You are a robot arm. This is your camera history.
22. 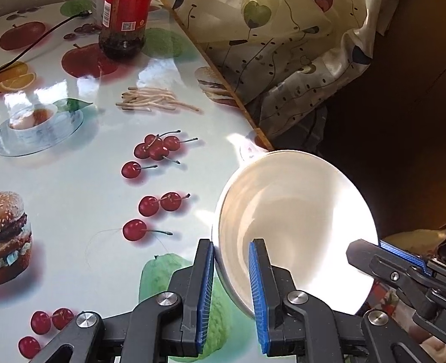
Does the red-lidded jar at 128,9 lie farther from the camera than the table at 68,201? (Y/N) Y.
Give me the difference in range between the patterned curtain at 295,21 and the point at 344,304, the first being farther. Approx. 28.1 centimetres.
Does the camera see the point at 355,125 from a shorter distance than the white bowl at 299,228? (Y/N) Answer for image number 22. N.
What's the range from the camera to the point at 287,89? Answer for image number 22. Approx. 48.0 centimetres.
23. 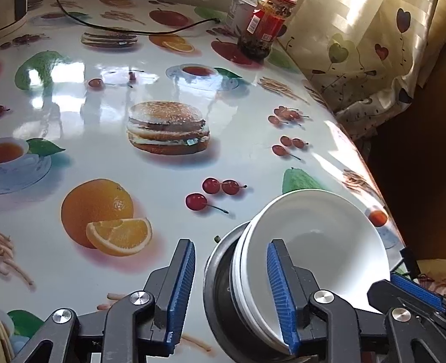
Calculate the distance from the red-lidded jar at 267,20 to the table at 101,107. Approx. 31.5 centimetres.
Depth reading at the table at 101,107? Approx. 26.7 centimetres.
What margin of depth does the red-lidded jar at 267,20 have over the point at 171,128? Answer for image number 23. Approx. 10.6 centimetres.
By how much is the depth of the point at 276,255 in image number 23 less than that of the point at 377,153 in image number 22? 69.2 centimetres.
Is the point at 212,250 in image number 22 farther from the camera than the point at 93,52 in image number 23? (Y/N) N.
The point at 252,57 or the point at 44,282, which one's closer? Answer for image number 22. The point at 44,282.
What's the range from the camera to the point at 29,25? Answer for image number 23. Approx. 30.6 centimetres.
